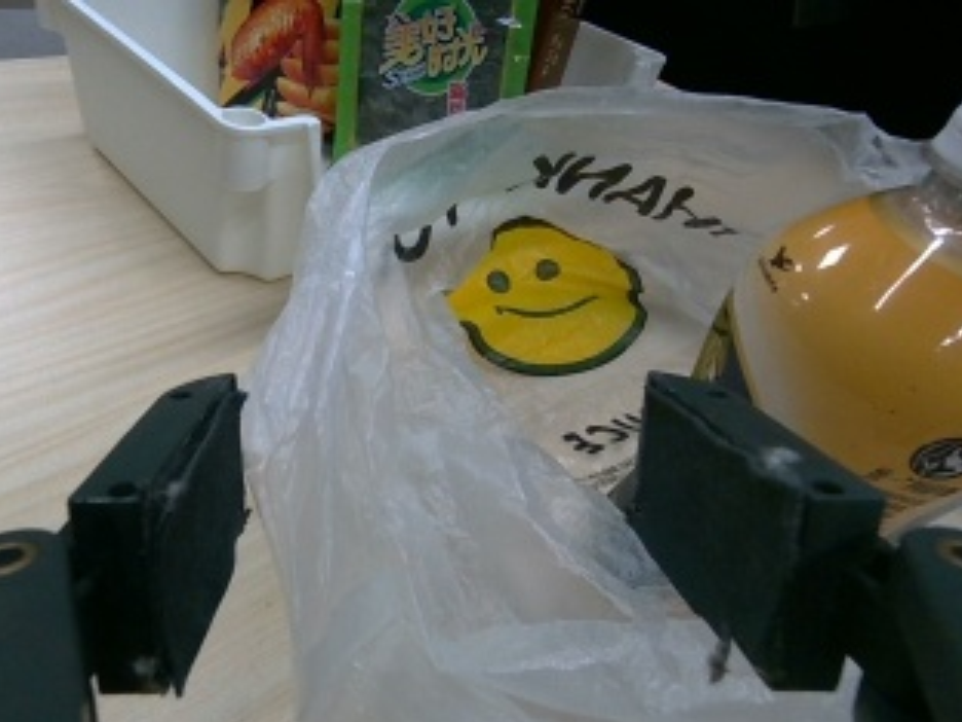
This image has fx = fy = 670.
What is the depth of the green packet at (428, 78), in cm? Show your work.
Physical span ≈ 10.2 cm
Endpoints: (340, 78), (525, 78)
Span in pixels = 525 − 340 = 185 px
Distance from the camera = focal length × physical span / span in pixels = 670 × 10.2 / 185 = 36.9 cm
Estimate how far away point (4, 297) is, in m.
0.264
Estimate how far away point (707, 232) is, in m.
0.304
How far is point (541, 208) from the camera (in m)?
0.302
